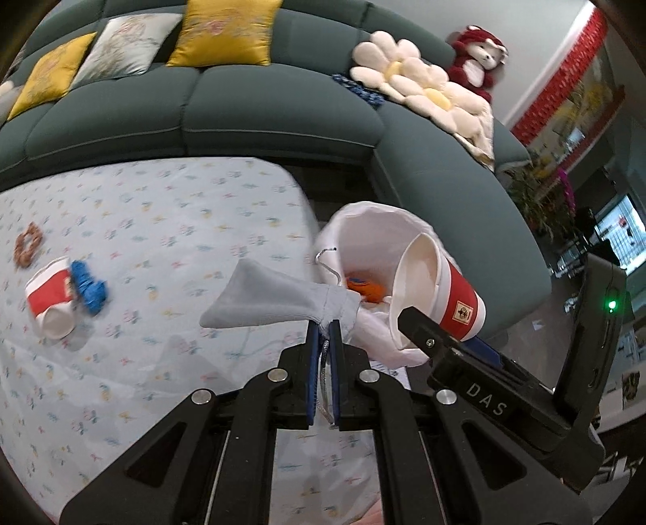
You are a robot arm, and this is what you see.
Input: Give me the range from the camera to the limp grey sock at (266, 299).
(A) 7.1 centimetres
(B) 12.6 centimetres
(C) 4.0 centimetres
Output: B
Input: What's the depth to the floral-clothed table at (169, 225)?
(A) 11.8 centimetres
(B) 28.1 centimetres
(C) 18.3 centimetres
Output: B
Input: Nearer to camera: the spot at (273, 80), or the spot at (429, 81)?
(A) the spot at (273, 80)
(B) the spot at (429, 81)
Output: A
Input: The floral-clothed table at (169, 225) and the limp grey sock at (266, 299): distance?
(A) 34.6 centimetres
(B) 12.0 centimetres
(C) 17.1 centimetres
(D) 24.3 centimetres
Output: D
Input: I want to know how far the spot at (127, 241) is from the camera.
(A) 24.8 centimetres
(B) 3.1 centimetres
(C) 12.4 centimetres
(D) 6.2 centimetres
Output: A
Input: Is the spot at (166, 197) more in the foreground than the spot at (446, 372)?
(A) No
(B) Yes
Output: A
Input: Of the two, the spot at (180, 237) and the spot at (157, 321), which is closest to the camera?
(A) the spot at (180, 237)
(B) the spot at (157, 321)
Output: B
